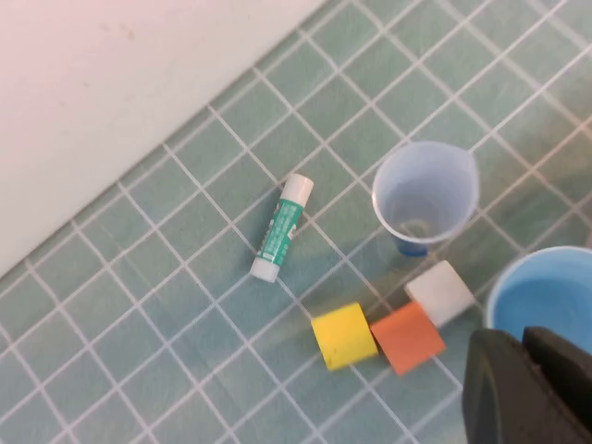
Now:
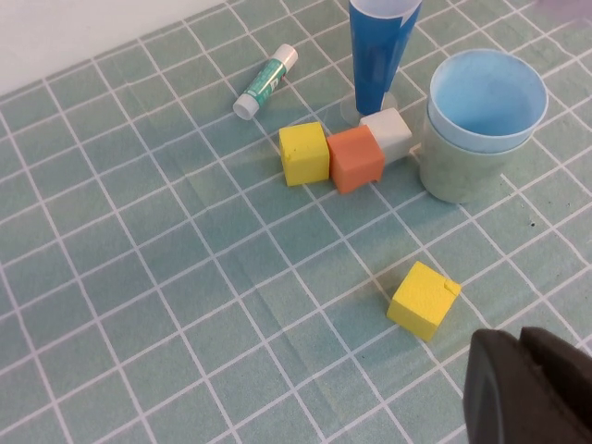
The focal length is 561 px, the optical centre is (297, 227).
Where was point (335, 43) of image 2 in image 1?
[355, 146]
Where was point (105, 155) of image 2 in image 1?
[120, 357]
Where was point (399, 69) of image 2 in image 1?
hidden
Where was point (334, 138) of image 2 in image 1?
[379, 326]
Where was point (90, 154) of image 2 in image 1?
[103, 357]
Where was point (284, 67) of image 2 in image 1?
[300, 206]
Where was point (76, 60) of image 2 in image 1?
[58, 228]
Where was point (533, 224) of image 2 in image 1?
out of view
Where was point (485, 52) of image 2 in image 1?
[566, 251]
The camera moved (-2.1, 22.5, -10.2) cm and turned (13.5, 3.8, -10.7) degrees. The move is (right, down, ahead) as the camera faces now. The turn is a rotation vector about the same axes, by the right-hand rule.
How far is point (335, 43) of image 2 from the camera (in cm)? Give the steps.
Match in image 1: (355, 146)
Lens distortion: small
Without the rotation = (355, 146) rotated by (-13.5, -3.8, 10.7) degrees = (319, 287)
Shift in y = 287 - 43 = 244 px
Pixels from centre = 287 - 227 = 60 px
Depth = (focal length × move down - pixels from centre × move ahead) / shift = (561 × 22.5 - 60 × (-10.2)) / 244 = (12622.5 - (-612)) / 244 = 13234.5 / 244 = 54.2 cm
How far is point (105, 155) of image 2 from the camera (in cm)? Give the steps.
Match in image 1: (120, 357)
Lens distortion: small
Without the rotation = (120, 357) rotated by (-13.5, -3.8, 10.7) degrees = (25, 468)
Shift in y = 468 - 155 = 313 px
Pixels from centre = 468 - 227 = 241 px
Depth = (focal length × move down - pixels from centre × move ahead) / shift = (561 × 22.5 - 241 × (-10.2)) / 313 = (12622.5 - (-2458.2)) / 313 = 15080.7 / 313 = 48.2 cm
